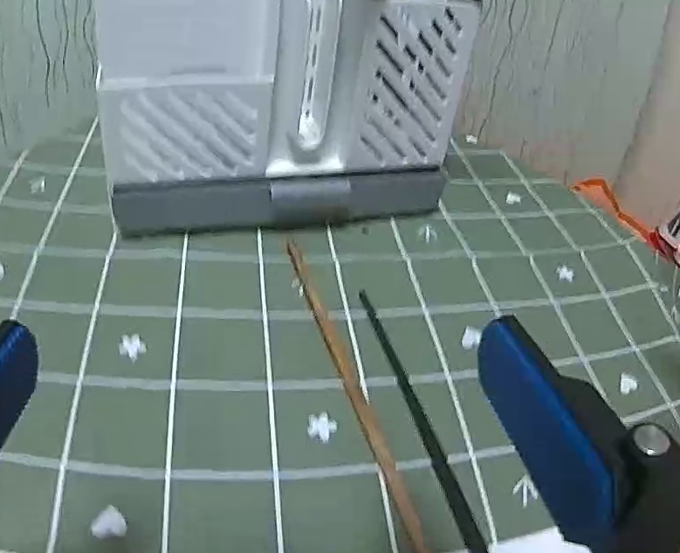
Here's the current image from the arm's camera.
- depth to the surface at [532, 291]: 0.354 metres
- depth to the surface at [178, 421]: 0.246 metres
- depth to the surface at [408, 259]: 0.361 metres
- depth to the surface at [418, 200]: 0.389 metres
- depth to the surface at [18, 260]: 0.296 metres
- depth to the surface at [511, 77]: 0.762 metres
